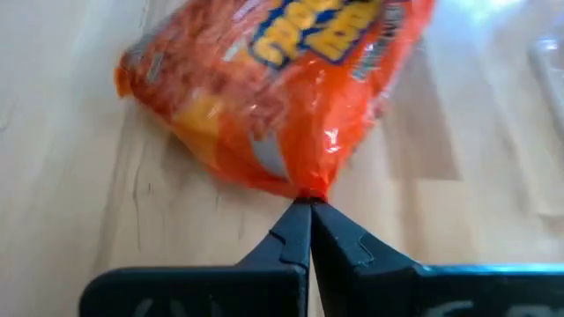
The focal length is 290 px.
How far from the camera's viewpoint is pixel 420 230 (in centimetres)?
14.5

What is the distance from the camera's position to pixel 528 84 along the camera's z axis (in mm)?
200

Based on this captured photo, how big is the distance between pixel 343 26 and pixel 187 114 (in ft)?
0.26

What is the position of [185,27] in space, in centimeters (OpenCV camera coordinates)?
(-4.5, -5.8, 12.5)

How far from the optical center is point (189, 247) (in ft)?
0.41

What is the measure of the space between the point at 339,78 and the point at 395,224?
0.259 feet

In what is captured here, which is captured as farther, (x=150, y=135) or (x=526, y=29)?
(x=526, y=29)

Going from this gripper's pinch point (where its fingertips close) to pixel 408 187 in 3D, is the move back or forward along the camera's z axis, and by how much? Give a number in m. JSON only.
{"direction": "forward", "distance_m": 0.045}

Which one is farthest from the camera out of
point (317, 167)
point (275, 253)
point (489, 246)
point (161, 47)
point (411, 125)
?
point (411, 125)

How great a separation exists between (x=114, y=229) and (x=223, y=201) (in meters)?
0.05

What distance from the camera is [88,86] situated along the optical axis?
5.83 inches

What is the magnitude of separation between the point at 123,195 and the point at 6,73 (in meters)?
0.09

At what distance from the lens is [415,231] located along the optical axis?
14.5cm

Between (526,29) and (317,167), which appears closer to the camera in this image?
(317,167)

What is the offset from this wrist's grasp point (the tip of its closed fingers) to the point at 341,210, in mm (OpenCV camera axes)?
(17, 7, 34)

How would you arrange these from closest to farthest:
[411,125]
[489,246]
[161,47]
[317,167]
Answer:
[317,167] → [161,47] → [489,246] → [411,125]

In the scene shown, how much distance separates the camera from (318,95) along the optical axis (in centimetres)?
11.1

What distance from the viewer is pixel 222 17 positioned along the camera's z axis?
12.7 centimetres

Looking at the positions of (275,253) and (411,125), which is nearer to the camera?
(275,253)

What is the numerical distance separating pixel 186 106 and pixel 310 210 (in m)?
0.07

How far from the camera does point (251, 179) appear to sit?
114mm

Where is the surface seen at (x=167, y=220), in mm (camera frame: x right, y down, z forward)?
(-54, 28, 128)

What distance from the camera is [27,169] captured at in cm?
12.7

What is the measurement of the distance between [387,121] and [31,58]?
198mm

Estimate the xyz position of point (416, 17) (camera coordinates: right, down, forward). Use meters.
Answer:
(0.065, -0.071, 0.142)

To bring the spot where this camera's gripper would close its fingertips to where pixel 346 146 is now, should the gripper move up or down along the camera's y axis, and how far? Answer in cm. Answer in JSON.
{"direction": "up", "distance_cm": 2.3}

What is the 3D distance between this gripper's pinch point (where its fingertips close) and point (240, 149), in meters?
0.04
